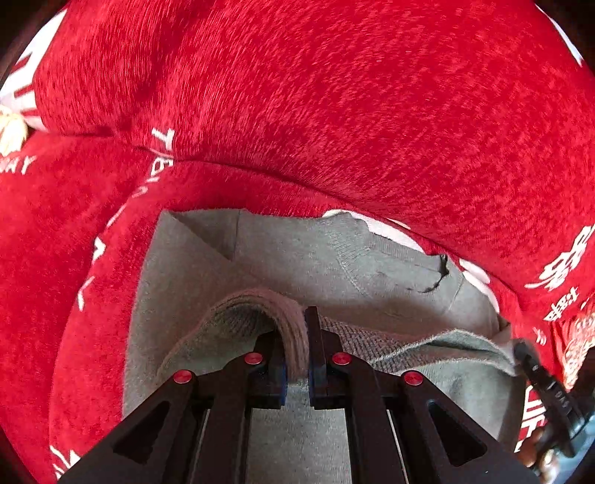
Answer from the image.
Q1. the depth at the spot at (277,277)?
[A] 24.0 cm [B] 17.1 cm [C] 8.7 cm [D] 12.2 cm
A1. B

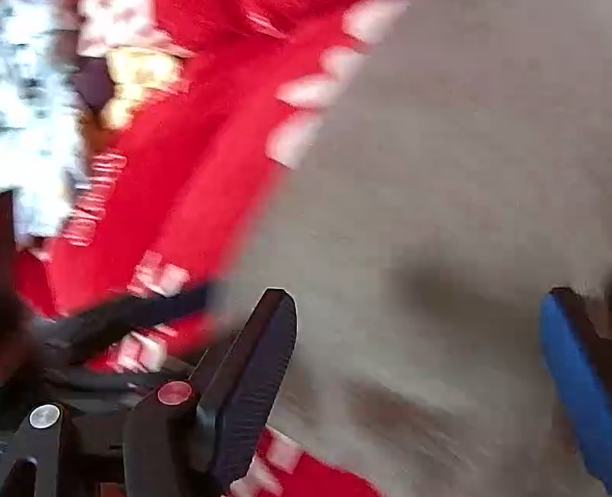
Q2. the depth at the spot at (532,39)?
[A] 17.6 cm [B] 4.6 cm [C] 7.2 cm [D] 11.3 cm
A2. A

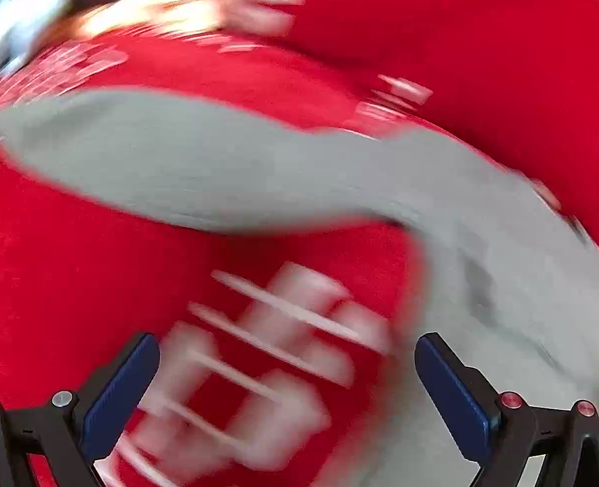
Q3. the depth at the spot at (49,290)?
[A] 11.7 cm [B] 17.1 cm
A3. A

